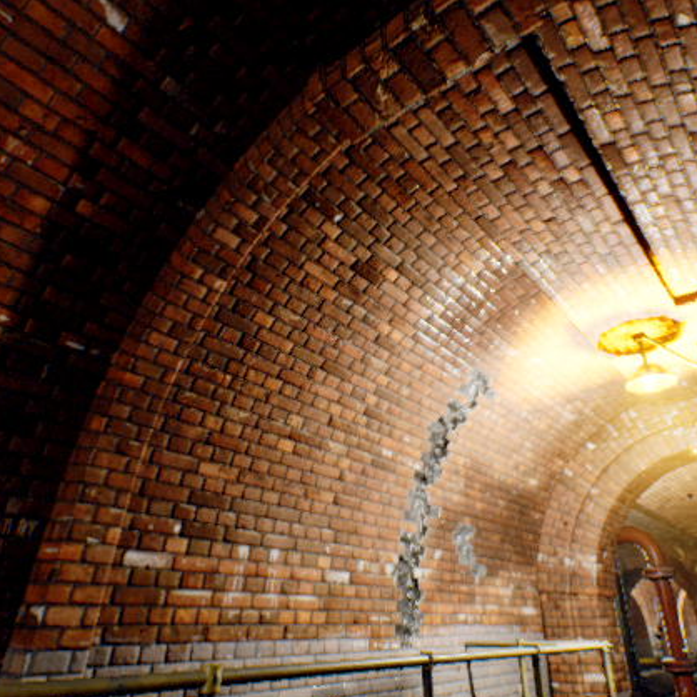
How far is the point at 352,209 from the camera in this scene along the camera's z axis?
11.1 feet

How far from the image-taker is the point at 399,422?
470 centimetres

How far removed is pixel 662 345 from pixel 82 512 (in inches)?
181

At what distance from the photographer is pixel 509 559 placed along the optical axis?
623 cm

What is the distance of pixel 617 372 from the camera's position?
5.78 metres

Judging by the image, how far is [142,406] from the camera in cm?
301

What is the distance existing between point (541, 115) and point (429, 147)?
0.62m

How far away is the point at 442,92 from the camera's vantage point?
8.72 ft

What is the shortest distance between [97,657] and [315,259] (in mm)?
2493

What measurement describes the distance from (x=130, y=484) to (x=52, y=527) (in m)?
0.38

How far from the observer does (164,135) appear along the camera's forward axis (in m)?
2.77

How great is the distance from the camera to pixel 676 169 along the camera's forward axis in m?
3.02

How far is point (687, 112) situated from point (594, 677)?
617cm

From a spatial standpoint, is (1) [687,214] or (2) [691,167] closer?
(2) [691,167]

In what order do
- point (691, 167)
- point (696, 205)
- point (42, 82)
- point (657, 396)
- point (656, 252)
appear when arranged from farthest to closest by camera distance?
point (657, 396) → point (656, 252) → point (696, 205) → point (691, 167) → point (42, 82)

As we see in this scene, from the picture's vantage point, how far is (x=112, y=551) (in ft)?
9.29

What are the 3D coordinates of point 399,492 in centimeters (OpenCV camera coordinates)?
(48, 130, 485)

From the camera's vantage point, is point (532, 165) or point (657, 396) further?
point (657, 396)

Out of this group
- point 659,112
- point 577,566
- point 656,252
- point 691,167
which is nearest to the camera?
point 659,112

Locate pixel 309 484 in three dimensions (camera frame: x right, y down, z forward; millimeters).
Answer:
(-275, 1020, 4116)

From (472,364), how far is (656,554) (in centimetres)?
412

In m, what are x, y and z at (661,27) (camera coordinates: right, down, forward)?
(1.41, -1.44, 2.23)

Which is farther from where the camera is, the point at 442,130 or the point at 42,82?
the point at 442,130
